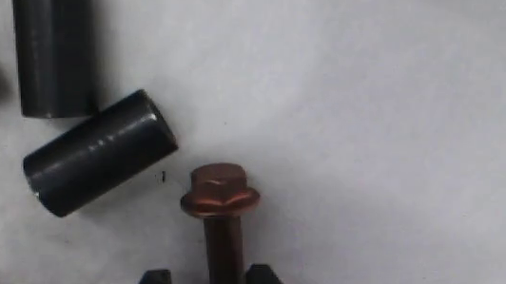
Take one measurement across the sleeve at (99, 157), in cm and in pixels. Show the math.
Physical size ~ 1.7 cm
Edges: (79, 123), (116, 185)
Apparent size = sqrt((116 - 79)**2 + (185 - 123)**2) = 72 px
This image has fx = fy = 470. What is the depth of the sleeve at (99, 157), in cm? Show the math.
Distance from the camera = focal length * physical size / apparent size = 470 * 1.7 / 72 = 11.1 cm
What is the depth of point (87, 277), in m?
0.129
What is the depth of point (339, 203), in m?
0.135
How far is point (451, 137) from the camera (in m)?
0.136
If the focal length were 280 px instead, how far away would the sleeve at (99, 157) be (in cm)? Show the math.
Distance from the camera = focal length * physical size / apparent size = 280 * 1.7 / 72 = 6.6 cm
